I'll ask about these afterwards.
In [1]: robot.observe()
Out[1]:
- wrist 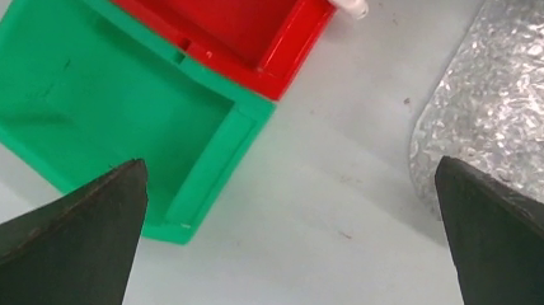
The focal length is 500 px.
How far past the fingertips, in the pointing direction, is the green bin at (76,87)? Around 7.3 in.
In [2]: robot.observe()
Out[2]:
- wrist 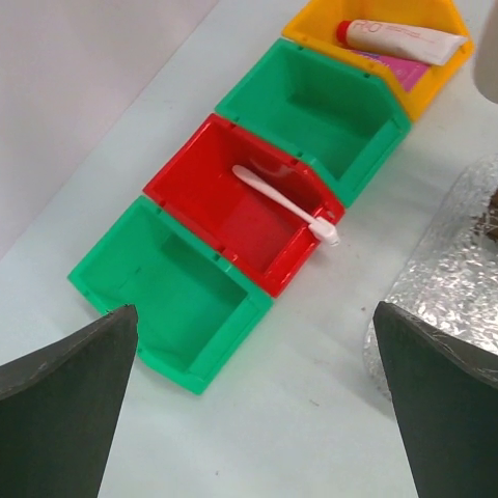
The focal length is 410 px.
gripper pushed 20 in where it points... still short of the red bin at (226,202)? Nope.
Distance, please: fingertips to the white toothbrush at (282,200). Around 11.7 in.
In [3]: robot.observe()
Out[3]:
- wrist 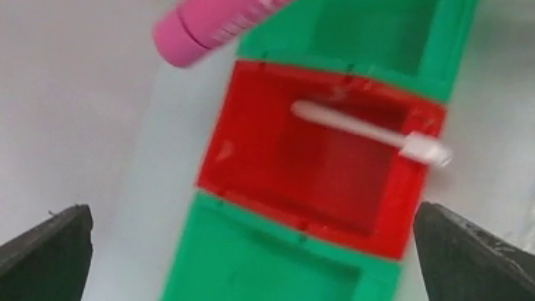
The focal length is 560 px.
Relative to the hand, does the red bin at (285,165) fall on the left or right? Right.
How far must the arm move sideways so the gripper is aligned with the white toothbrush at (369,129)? 3.6 in to the right.
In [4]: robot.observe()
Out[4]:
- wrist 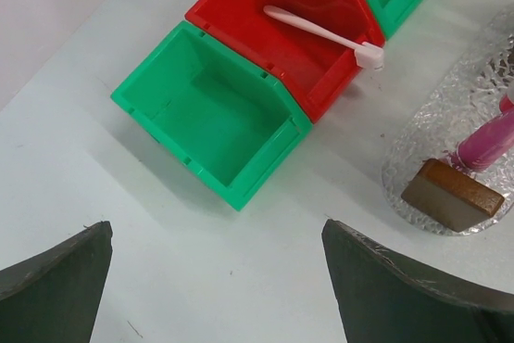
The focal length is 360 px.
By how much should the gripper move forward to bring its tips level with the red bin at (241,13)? Around 14.5 in.
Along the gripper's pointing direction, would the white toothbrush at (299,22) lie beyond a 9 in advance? Yep.
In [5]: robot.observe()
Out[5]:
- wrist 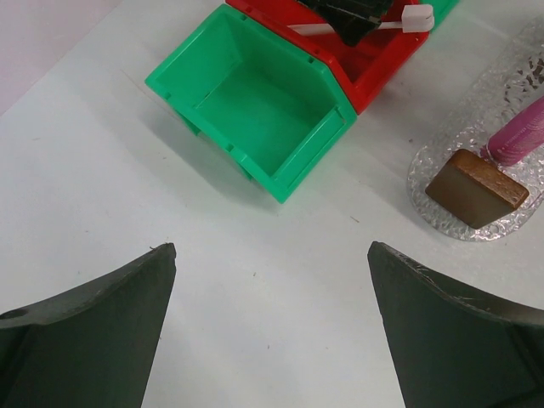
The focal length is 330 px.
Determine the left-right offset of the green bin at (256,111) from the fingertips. 0.8 in to the left.
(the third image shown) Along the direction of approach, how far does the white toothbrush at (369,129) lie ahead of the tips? Around 7.9 in.
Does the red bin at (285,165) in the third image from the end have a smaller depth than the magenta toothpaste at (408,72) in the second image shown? Nope.
